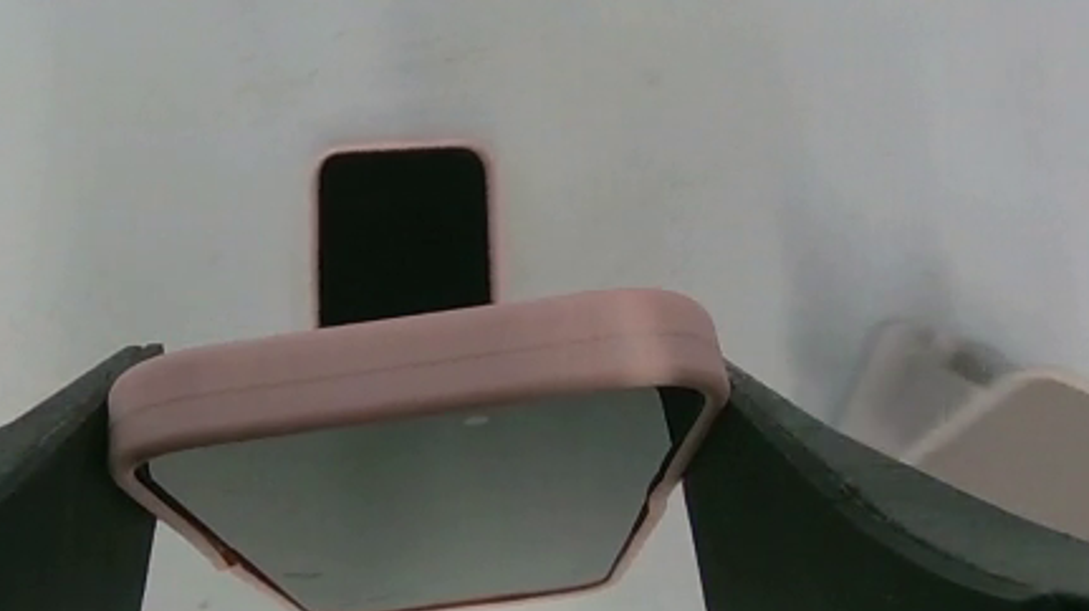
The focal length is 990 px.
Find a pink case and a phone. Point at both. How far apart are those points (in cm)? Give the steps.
Pink case: pixel (483, 357), depth ≈ 10.8 cm
Phone: pixel (483, 453), depth ≈ 12.1 cm
Gap across the image ≈ 1.3 cm
Depth gap = 12.1 − 10.8 = 1.3 cm
Distance = √(gap across the image² + depth gap²) = √(1.3² + 1.3²) = 1.8 cm
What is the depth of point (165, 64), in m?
0.407
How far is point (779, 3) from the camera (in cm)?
39.5
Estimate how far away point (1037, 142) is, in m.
0.382
